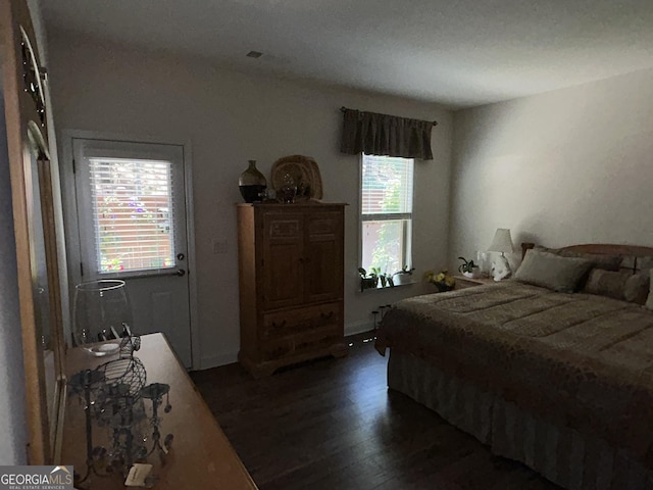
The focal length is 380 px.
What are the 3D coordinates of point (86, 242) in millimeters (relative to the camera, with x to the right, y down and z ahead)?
(-1847, -20, 2928)

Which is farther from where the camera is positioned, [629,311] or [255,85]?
[255,85]

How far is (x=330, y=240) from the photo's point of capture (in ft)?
11.9

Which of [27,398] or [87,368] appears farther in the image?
[87,368]

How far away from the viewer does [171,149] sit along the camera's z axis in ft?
10.5

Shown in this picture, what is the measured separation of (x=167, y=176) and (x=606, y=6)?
3.25m

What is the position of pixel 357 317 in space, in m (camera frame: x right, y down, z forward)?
(0.37, 0.86, 4.48)

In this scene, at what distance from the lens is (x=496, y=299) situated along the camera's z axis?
10.2 ft

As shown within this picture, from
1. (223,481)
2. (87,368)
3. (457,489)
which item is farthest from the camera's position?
(457,489)

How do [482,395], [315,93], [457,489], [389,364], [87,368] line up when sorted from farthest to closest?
[315,93] → [389,364] → [482,395] → [457,489] → [87,368]

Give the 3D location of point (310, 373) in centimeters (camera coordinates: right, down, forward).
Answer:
(-14, 116, 344)

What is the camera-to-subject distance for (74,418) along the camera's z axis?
110 cm

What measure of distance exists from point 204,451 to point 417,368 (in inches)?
87.6

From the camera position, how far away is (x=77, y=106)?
9.31ft

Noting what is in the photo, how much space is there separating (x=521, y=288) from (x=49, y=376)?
11.8ft

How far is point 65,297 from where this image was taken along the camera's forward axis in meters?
1.92

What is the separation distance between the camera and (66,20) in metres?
2.46

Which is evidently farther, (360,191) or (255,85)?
(360,191)

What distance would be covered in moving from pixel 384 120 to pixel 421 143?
2.04 feet

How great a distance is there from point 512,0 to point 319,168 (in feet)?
7.35

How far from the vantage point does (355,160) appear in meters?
4.24

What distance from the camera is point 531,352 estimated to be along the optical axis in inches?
85.4

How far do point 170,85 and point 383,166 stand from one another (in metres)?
2.40
